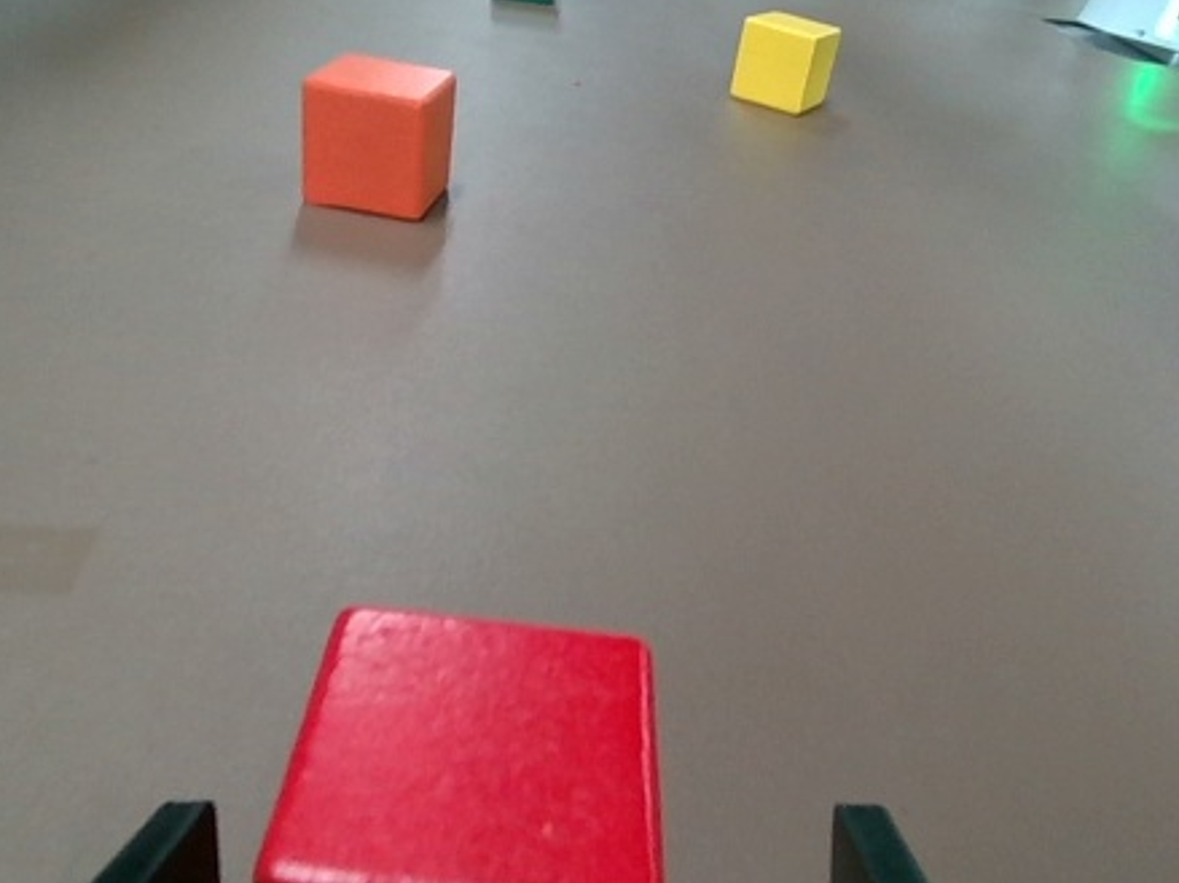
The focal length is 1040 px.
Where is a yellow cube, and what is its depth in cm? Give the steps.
Pixel: (785, 60)
Endpoints: (740, 50), (831, 74)
Apparent size = sqrt((831 - 740)^2 + (74 - 50)^2) = 94 px
Real size: about 6.0 cm
Distance from the camera = focal length * real size / apparent size = 1040 * 6.0 / 94 = 66.4 cm
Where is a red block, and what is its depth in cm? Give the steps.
Pixel: (463, 844)
Endpoints: (267, 837), (659, 837)
Apparent size = 659 - 267 = 392 px
Real size: about 5.0 cm
Distance from the camera = focal length * real size / apparent size = 1040 * 5.0 / 392 = 13.3 cm
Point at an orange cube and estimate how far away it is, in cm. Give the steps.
Pixel: (380, 114)
Endpoints: (363, 209), (388, 61)
Apparent size = sqrt((388 - 363)^2 + (209 - 61)^2) = 150 px
Real size: about 5.9 cm
Distance from the camera = focal length * real size / apparent size = 1040 * 5.9 / 150 = 40.9 cm
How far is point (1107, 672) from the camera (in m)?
0.25
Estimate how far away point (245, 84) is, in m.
0.54
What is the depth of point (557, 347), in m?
0.34
